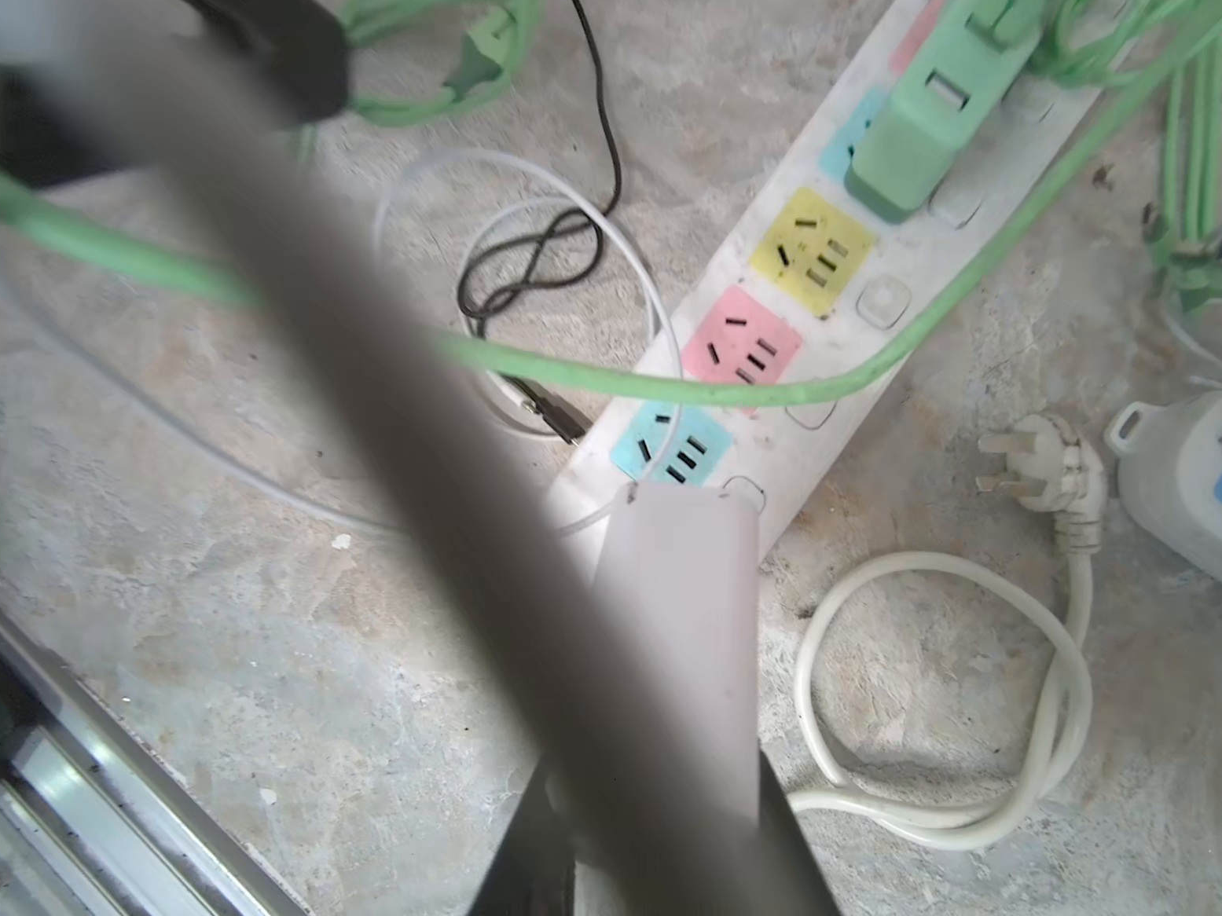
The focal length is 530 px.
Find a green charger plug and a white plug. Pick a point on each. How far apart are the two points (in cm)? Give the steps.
Green charger plug: pixel (987, 34), depth: about 14.1 cm
White plug: pixel (1055, 469), depth: about 18.2 cm
Difference in the image plane: about 11.9 cm
Depth difference = 18.2 - 14.1 = 4.1 cm
Straight-line distance = sqrt(difference in the image plane^2 + depth difference^2) = sqrt(11.9^2 + 4.1^2) = 12.6 cm
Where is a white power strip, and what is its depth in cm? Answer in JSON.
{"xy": [777, 456], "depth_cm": 19.0}
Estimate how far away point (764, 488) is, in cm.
19.0
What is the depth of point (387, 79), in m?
0.249
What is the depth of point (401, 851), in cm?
22.9
